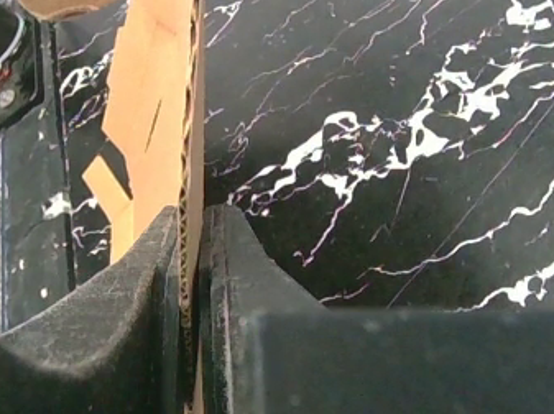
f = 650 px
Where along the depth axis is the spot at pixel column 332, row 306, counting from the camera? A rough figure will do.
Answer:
32 cm
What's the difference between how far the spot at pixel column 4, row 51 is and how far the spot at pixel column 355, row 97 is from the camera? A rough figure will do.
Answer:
21 cm
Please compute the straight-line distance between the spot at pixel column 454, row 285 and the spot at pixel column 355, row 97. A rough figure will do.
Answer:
12 cm
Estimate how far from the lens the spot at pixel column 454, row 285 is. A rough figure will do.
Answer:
30 cm
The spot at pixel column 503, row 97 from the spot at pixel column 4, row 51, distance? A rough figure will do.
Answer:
46 cm
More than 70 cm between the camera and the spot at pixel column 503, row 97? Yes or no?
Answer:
No
